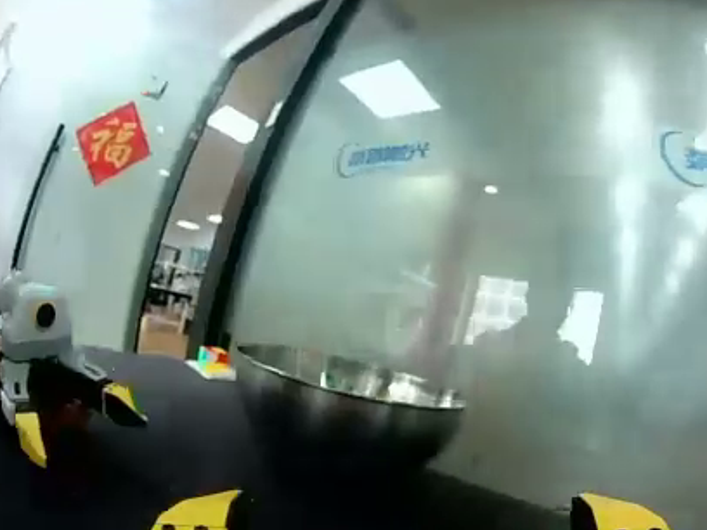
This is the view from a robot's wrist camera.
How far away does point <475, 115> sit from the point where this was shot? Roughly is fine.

~62 centimeters

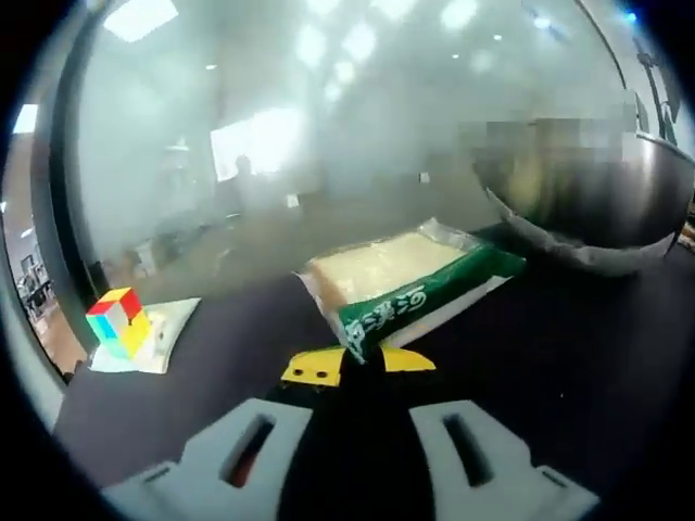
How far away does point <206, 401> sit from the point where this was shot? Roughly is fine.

~9 centimeters

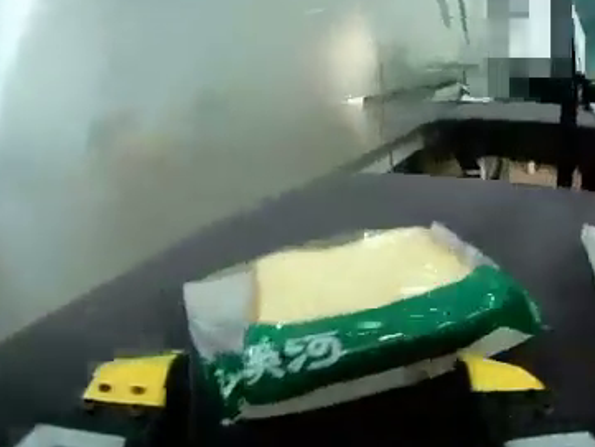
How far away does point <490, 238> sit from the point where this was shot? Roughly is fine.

~18 centimeters

